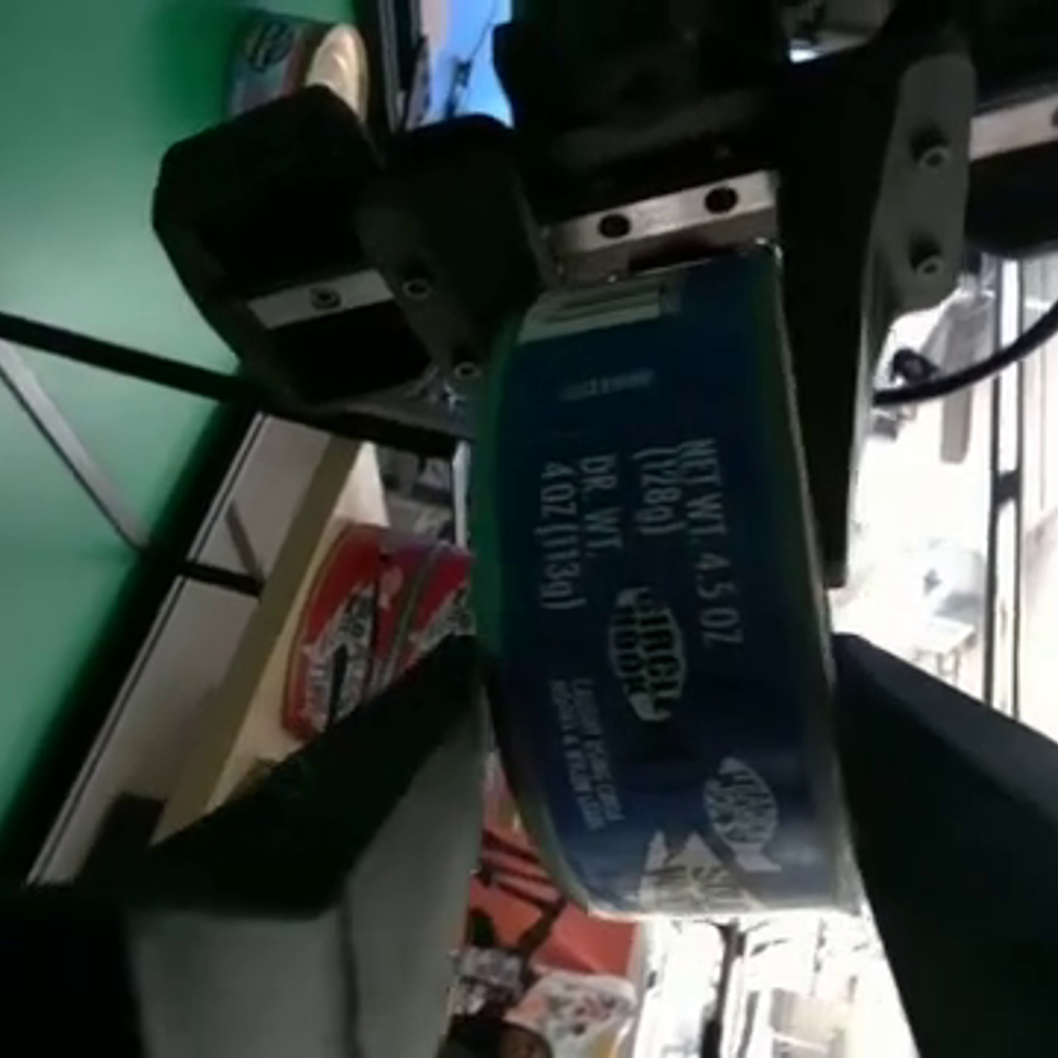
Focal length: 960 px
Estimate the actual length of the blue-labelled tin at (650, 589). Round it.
7 centimeters
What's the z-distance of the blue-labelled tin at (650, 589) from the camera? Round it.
9 centimeters
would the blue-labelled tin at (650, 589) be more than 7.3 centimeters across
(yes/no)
No
